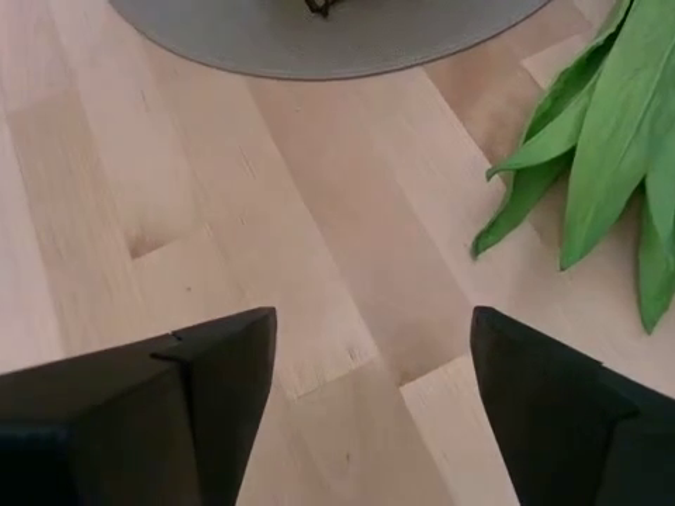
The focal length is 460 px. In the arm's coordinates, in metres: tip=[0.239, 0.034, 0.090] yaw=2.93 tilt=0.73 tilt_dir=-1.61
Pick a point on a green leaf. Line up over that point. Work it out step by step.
Green leaf: pixel (674, 35)
Where the gripper would land: (384, 372)
Error right in the picture ≈ 0.131 m
Error up in the picture ≈ 0.133 m
Picture right, in the arm's axes = (cos(yaw), sin(yaw)) = (cos(2.93), sin(2.93)) = (-0.978, 0.210)
Picture up, in the arm's axes = (-sin(yaw), cos(yaw)) = (-0.210, -0.978)
Move = error right × picture right + error up × picture up = 0.131 × (-0.978, 0.210) + 0.133 × (-0.210, -0.978) = (-0.156, -0.103) m
Goal = tip + move = (0.239, 0.034) + (-0.156, -0.103) = (0.083, -0.069) m
Length of the move = √((-0.156)² + (-0.103)²) = 0.187 m
Lined up to begin with (within 0.02 m)? 0.187 ≥ 0.02, so no
